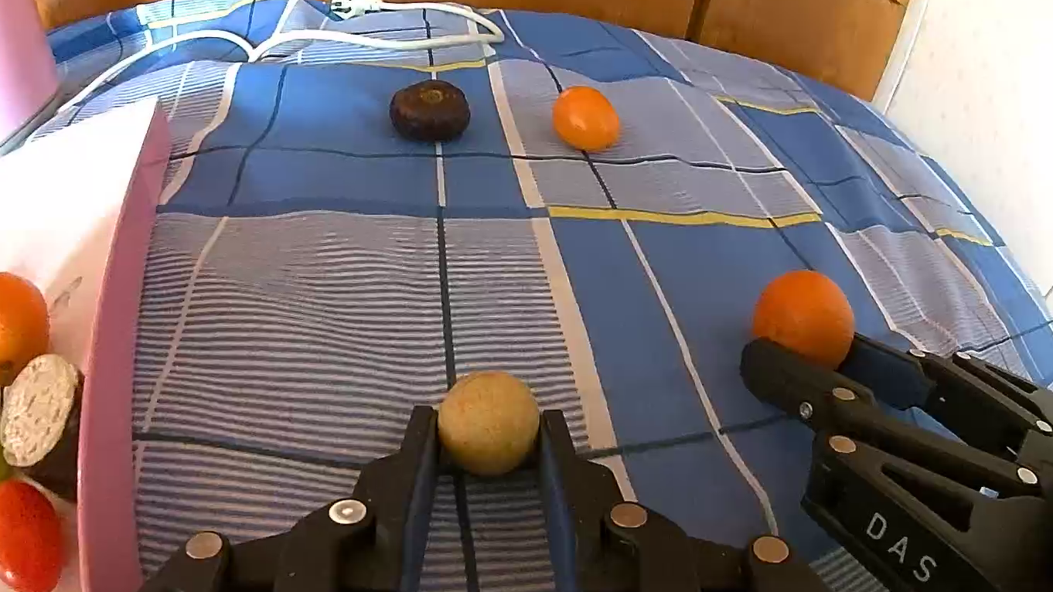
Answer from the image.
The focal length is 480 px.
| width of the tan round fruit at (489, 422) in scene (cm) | 2.5 |
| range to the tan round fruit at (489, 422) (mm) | 108 |
